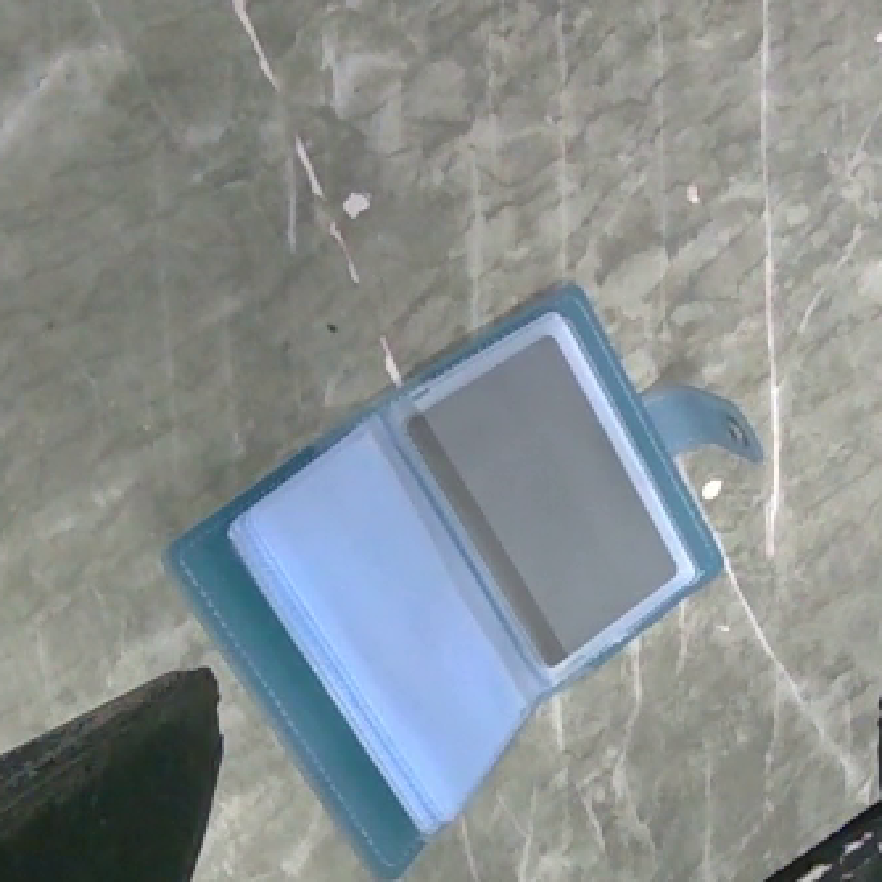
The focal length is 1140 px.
Question: Would you say the card holder at column 474, row 540 is wider than 5 inches? Reply YES or NO.
Answer: NO.

